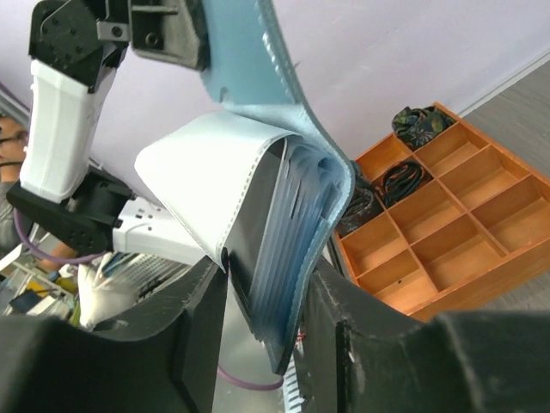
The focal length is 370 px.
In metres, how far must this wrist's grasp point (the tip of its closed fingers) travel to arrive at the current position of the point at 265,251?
0.027

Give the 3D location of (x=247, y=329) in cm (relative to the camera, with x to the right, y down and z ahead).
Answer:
(-5.0, 21.8, 65.6)

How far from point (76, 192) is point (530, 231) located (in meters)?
0.542

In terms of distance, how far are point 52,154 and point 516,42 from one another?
0.776 metres

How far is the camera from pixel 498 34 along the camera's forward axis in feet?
2.209

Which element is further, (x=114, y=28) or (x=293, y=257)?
(x=114, y=28)

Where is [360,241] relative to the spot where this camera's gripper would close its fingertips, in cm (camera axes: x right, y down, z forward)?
(13.7, 3.4, 42.7)

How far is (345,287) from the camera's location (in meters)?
0.100

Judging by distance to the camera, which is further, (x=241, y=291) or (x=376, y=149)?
(x=376, y=149)

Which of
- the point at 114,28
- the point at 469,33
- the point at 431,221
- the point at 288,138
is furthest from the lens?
the point at 469,33

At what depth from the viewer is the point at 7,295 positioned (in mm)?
3434

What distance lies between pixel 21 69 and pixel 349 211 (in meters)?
0.607

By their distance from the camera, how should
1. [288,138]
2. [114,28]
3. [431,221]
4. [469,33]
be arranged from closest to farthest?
[288,138], [114,28], [431,221], [469,33]

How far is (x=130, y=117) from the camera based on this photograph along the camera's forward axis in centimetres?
69.2

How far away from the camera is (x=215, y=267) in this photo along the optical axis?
0.121 metres

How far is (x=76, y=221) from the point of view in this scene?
424 mm

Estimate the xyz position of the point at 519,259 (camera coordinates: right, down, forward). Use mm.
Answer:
(257, 56, 391)

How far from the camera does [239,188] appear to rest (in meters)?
0.122

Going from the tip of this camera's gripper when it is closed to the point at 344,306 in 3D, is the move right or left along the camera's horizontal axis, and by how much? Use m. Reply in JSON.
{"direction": "right", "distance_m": 0.021}

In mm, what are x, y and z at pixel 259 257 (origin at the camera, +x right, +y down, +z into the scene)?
(-5, 17, 124)

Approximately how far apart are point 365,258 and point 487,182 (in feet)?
0.666

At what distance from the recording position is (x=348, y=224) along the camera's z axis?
1.882 feet

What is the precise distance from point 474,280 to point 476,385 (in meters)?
0.425

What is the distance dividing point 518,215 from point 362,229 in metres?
0.201

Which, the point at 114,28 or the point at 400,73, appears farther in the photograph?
the point at 400,73

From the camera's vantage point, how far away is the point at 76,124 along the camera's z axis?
351 mm

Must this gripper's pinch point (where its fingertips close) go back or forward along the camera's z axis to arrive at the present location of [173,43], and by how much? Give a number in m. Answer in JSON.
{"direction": "forward", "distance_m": 0.036}
